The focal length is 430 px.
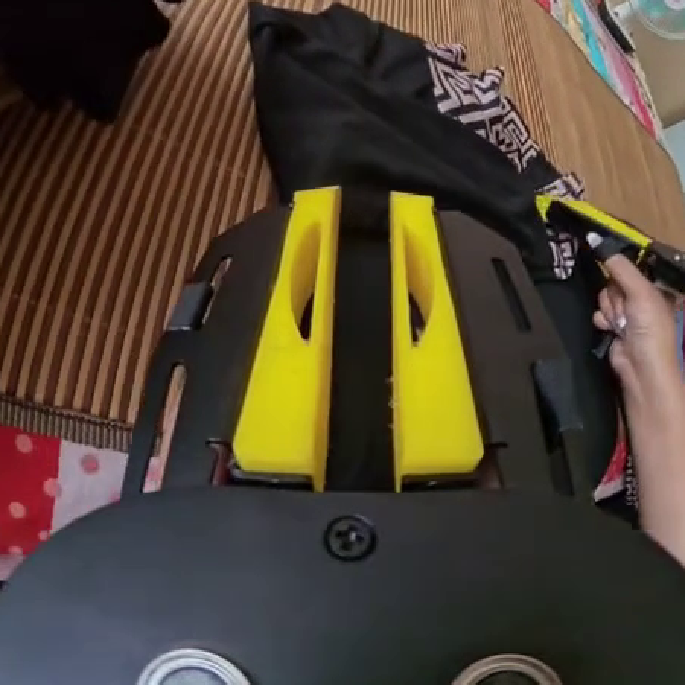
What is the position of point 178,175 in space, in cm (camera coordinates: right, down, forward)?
(-8.9, -8.3, 20.6)

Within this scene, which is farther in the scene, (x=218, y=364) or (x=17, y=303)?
(x=17, y=303)

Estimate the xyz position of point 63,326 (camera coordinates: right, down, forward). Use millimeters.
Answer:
(-124, 1, 173)

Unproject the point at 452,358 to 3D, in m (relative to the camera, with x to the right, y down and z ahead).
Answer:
(0.021, 0.004, 0.081)

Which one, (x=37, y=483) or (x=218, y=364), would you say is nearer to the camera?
(x=218, y=364)

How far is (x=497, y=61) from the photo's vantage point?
1.546 ft

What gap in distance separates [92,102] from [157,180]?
2.43 inches

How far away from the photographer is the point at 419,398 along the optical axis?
76 mm

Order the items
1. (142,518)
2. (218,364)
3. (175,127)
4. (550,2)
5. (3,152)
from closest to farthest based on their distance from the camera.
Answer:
(142,518) < (218,364) < (3,152) < (175,127) < (550,2)

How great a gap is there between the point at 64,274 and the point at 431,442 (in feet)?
0.585

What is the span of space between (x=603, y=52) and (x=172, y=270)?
1331 mm

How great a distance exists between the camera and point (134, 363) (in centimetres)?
19.1

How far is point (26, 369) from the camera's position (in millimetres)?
162

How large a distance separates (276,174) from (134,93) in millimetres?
95

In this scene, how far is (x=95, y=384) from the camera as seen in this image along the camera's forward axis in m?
0.180

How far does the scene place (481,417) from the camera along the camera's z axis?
0.074 m

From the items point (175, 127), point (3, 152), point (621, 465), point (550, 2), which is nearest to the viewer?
point (3, 152)

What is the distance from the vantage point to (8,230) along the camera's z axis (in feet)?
0.517

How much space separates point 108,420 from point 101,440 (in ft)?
0.033

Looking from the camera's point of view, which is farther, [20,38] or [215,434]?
[20,38]

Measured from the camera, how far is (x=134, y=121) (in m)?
0.191

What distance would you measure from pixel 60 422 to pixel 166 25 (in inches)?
7.38

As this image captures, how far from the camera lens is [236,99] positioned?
0.229 m
